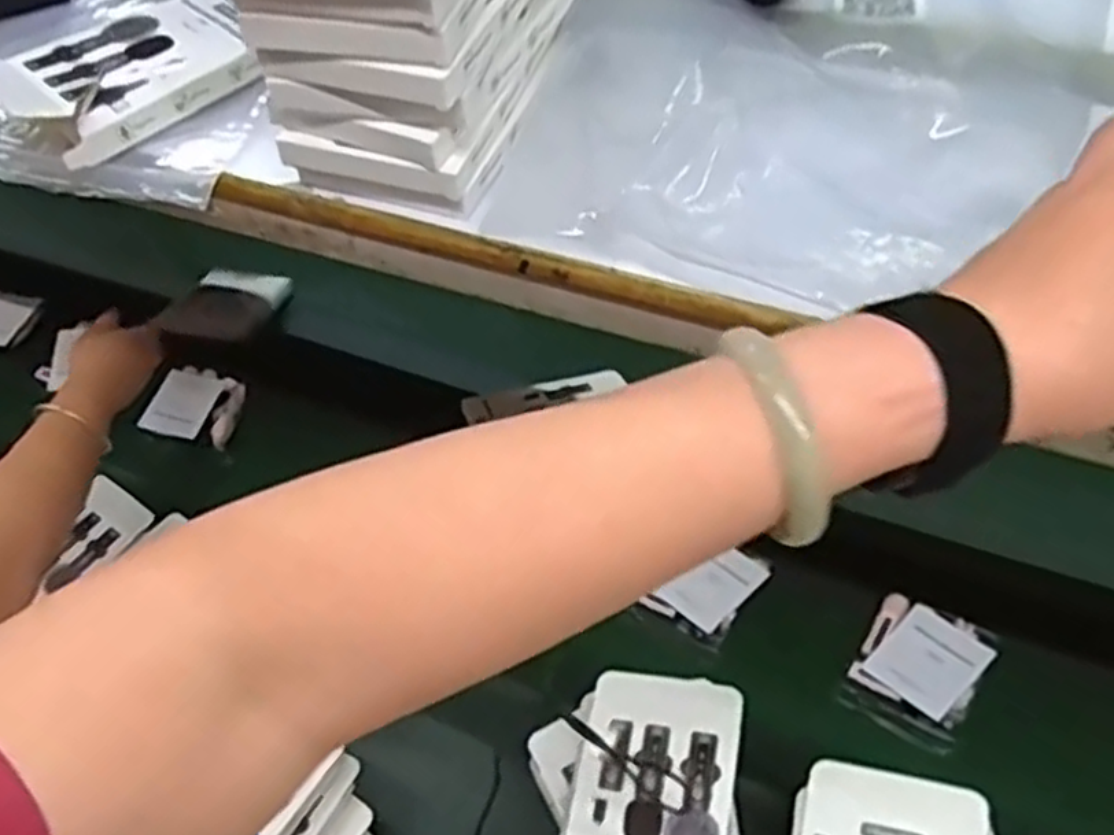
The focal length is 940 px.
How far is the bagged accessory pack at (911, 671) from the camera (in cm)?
77.0
